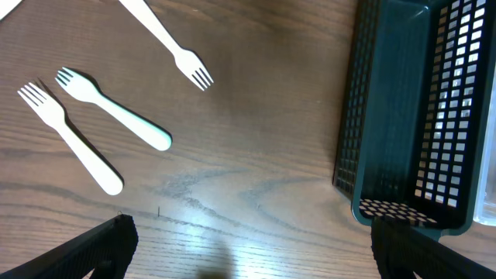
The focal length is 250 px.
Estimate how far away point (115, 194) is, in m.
0.31
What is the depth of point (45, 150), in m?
0.30
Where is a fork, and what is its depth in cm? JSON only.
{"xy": [47, 108], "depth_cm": 29.9}
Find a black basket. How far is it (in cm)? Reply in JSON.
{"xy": [419, 84], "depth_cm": 33.5}
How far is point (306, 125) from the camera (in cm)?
32.7
